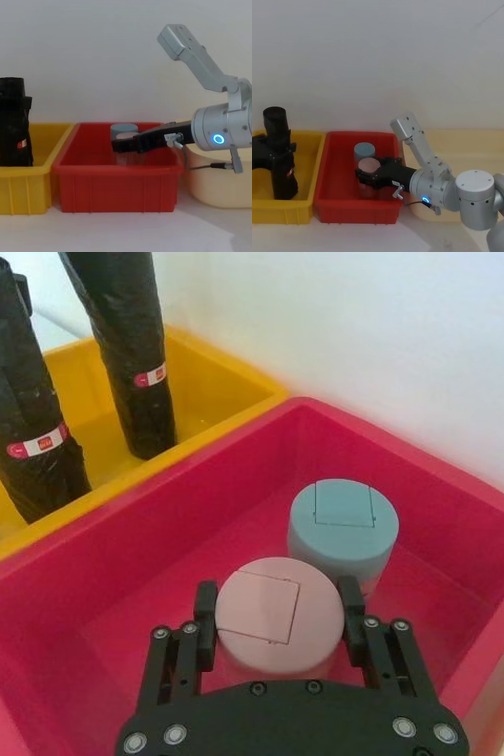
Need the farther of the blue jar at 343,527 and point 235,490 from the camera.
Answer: point 235,490
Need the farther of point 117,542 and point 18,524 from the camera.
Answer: point 18,524
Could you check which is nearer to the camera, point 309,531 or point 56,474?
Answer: point 309,531
